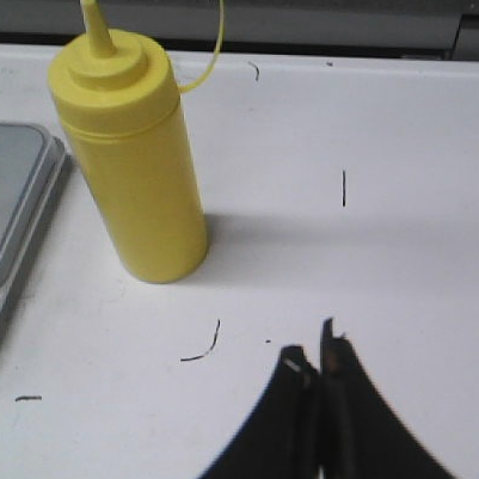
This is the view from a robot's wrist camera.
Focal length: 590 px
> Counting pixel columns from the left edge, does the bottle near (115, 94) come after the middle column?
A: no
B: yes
A
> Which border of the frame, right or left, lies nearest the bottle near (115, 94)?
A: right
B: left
B
